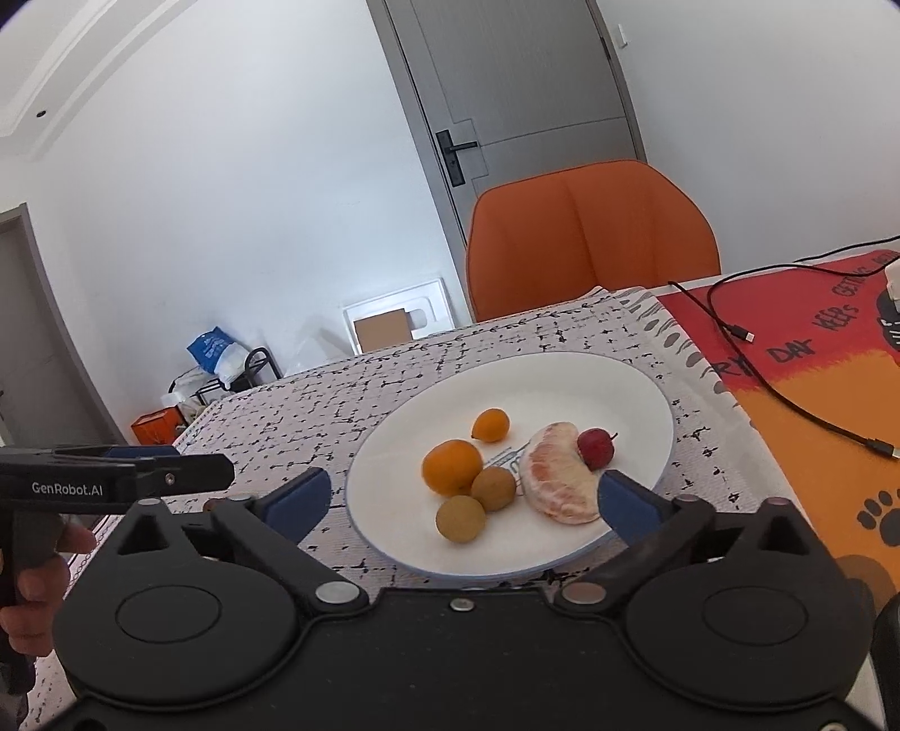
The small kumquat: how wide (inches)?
1.0
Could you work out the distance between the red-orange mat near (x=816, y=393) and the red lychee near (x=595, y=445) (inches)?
7.5
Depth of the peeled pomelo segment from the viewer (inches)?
8.8
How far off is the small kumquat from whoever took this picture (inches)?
11.7
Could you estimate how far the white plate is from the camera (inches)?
10.5
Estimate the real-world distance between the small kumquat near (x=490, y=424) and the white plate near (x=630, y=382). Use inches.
4.1
